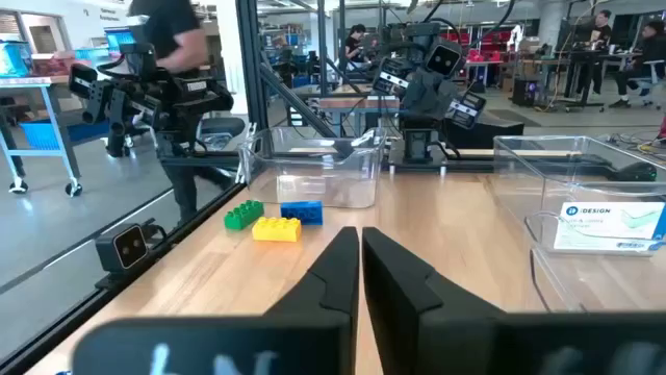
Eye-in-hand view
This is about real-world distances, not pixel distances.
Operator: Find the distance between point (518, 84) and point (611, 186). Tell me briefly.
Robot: Looks like 5.26 meters.
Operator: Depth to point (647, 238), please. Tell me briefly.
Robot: The camera is 0.38 meters from point (647, 238).
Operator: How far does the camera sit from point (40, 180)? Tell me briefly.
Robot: The camera is 3.24 meters from point (40, 180).
